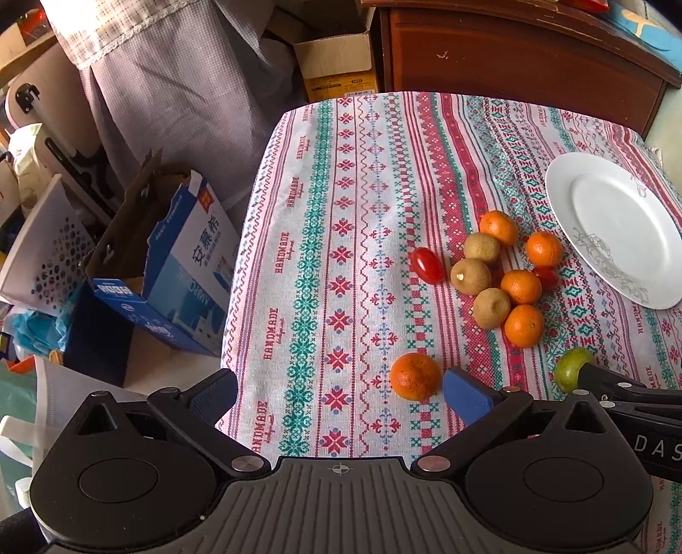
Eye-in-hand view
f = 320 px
Distance (the tablecloth at (298, 255), the lone tangerine at (414, 376)): 138 mm
depth at the lone tangerine at (414, 376): 176 mm
the tablecloth at (298, 255) depth (from camera): 259 mm
